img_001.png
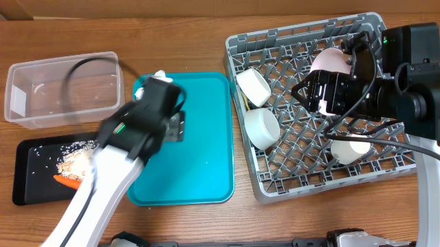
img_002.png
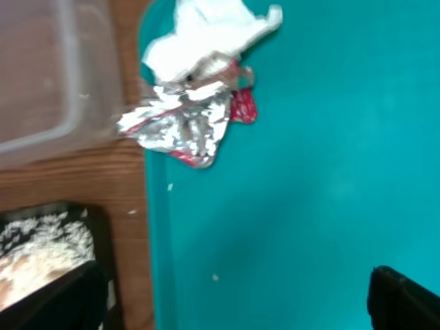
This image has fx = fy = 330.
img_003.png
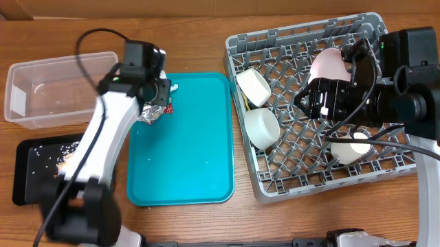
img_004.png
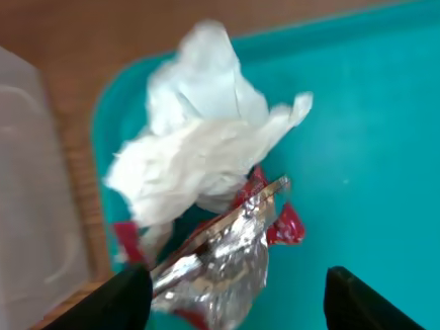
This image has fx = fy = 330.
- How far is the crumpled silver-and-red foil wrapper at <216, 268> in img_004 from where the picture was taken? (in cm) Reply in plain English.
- Looking through the camera, the crumpled silver-and-red foil wrapper at <216, 268> in img_004 is about 18.1 cm away.
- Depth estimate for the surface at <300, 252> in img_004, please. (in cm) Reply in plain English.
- The range from the camera to the surface at <300, 252> in img_004 is 21.2 cm.
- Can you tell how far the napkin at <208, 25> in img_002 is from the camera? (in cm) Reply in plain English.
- The distance between the lens and the napkin at <208, 25> in img_002 is 29.0 cm.
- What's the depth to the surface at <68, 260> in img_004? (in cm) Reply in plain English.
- Measured from the camera, the surface at <68, 260> in img_004 is 21.1 cm away.
